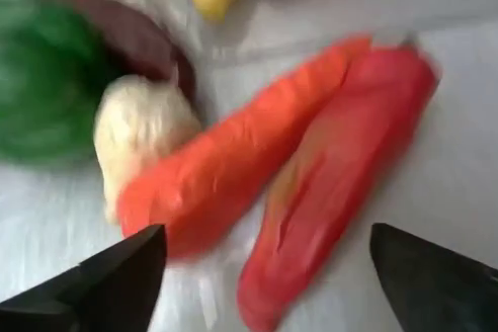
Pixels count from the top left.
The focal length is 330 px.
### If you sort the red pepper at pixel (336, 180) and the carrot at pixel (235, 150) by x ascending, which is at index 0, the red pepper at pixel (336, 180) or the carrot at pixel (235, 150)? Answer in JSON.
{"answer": "the carrot"}

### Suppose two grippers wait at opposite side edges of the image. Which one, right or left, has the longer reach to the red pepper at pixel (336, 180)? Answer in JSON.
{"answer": "left"}

